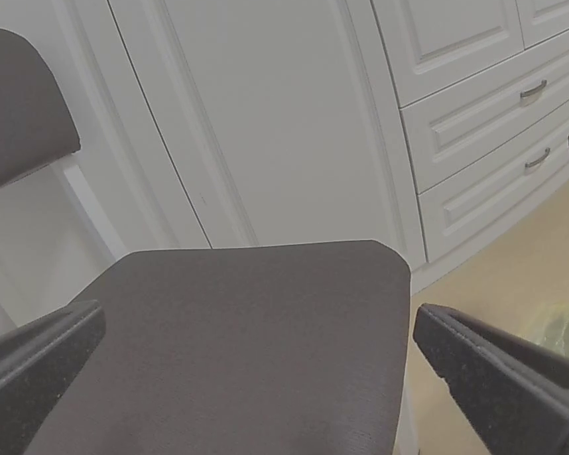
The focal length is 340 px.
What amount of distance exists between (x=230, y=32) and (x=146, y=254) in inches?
13.21

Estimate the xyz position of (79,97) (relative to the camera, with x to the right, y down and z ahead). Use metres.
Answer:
(-0.292, -0.172, 0.412)

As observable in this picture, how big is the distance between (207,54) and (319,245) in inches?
12.48

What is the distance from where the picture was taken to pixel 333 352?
0.233 metres

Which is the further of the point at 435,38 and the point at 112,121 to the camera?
the point at 435,38

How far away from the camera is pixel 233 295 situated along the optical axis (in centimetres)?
31.3

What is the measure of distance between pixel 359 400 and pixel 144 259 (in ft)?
1.065

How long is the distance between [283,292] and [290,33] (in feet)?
1.264

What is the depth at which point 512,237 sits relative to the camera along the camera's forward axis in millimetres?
829

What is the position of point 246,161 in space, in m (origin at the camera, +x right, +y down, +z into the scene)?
(-0.060, -0.103, 0.534)

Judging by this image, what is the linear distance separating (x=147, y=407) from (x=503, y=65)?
2.733 ft

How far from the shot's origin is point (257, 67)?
1.557 feet

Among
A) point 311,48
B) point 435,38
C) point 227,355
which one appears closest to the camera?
point 227,355

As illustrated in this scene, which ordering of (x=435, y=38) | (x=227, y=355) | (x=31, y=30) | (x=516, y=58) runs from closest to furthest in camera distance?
1. (x=227, y=355)
2. (x=31, y=30)
3. (x=435, y=38)
4. (x=516, y=58)

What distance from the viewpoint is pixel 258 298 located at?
301 mm

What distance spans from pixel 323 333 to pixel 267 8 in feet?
1.454

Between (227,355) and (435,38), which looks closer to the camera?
(227,355)

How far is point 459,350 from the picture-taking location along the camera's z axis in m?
0.082

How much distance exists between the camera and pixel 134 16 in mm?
388

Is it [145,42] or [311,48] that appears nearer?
[145,42]

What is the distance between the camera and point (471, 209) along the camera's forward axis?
75.1 centimetres

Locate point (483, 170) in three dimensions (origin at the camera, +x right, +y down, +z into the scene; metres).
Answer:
(0.449, -0.109, 0.715)

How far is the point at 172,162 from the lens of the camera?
1.637ft
